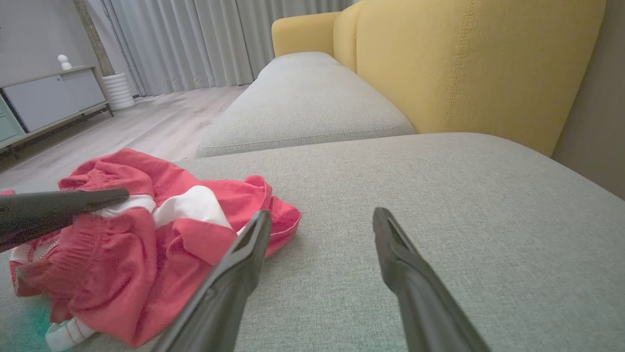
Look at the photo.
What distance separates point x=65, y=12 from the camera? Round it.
The depth is 103 inches.
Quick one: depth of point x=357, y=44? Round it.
I'd estimate 57 inches.
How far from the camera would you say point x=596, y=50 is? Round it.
Roughly 19 inches from the viewpoint.
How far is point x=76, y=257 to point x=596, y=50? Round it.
Approximately 34 inches.
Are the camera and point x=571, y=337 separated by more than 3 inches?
Yes
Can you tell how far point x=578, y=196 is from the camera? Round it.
About 10 inches.
